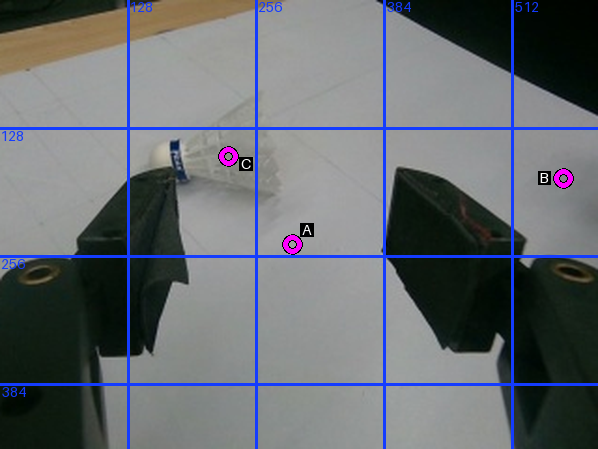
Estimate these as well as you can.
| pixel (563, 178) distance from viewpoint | 34.1 cm. |
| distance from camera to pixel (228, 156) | 23.0 cm. |
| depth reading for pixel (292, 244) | 24.4 cm. |
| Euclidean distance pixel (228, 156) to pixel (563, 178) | 27.4 cm. |
